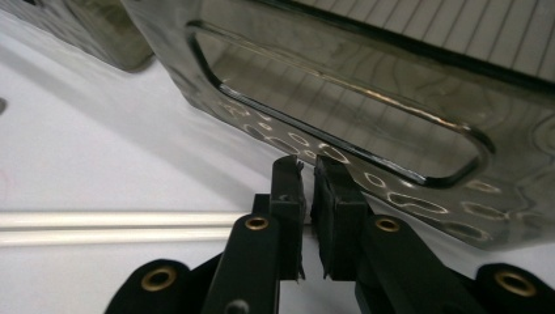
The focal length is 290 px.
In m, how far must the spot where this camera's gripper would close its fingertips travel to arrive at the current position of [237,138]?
0.035

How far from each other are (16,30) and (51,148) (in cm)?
10.2

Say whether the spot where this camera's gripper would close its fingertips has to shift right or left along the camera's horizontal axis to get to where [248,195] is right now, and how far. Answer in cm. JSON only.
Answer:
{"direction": "left", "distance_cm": 2.1}

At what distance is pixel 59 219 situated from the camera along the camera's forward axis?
0.404 ft

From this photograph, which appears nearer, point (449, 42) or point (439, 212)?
point (439, 212)

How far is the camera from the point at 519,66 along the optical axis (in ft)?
0.439

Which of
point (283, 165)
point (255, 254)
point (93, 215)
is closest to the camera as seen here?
point (255, 254)

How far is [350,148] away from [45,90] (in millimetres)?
169

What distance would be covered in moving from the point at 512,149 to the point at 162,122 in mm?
131

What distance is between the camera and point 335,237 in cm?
6.9

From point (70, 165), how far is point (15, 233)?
3.5cm

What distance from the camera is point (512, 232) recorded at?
8.0cm

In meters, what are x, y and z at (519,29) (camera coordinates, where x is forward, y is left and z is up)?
(0.142, -0.122, 0.064)

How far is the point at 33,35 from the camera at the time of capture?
17.6 cm

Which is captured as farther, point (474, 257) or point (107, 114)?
point (107, 114)

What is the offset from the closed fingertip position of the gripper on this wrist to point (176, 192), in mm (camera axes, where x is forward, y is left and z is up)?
(9, 52, -9)

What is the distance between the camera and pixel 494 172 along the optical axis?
0.064 meters

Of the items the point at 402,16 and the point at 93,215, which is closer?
the point at 93,215

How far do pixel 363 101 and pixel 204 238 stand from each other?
0.091m

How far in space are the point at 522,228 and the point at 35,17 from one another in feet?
0.791

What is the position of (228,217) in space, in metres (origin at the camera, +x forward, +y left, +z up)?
(0.111, 0.019, -0.024)

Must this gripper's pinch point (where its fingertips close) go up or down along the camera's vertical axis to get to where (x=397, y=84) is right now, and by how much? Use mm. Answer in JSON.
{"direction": "up", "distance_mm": 21}

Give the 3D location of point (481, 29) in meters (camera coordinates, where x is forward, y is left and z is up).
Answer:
(0.145, -0.105, 0.066)

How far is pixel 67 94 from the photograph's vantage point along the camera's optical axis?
153 millimetres

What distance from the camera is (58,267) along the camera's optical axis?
4.51 inches

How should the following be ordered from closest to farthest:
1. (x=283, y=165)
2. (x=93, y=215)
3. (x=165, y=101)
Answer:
(x=283, y=165), (x=93, y=215), (x=165, y=101)

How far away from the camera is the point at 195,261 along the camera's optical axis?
9.3 centimetres
